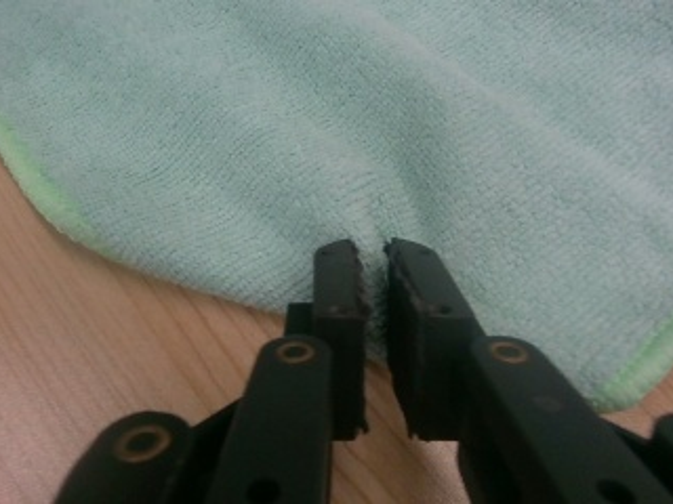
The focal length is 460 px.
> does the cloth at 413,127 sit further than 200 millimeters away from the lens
No
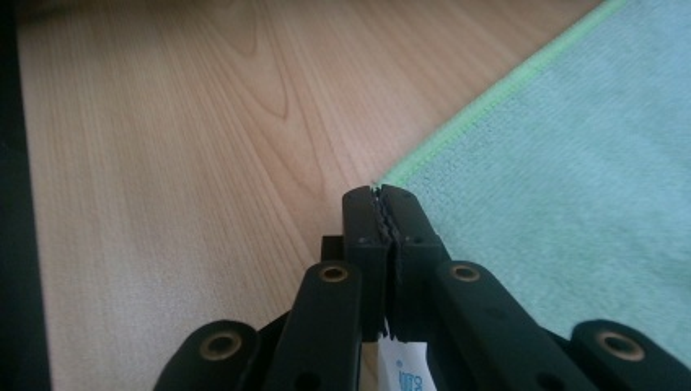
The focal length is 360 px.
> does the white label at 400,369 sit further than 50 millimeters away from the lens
Yes
